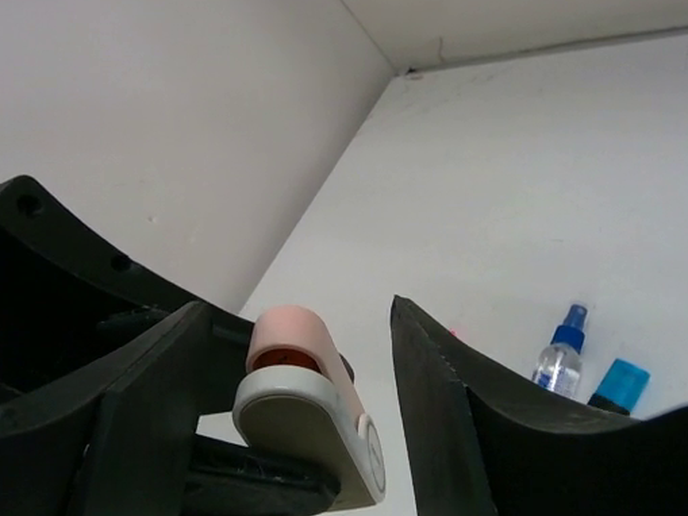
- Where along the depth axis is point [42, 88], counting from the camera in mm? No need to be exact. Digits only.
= 600
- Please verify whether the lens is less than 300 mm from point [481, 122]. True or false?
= False.
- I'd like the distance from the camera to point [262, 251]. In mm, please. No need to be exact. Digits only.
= 817
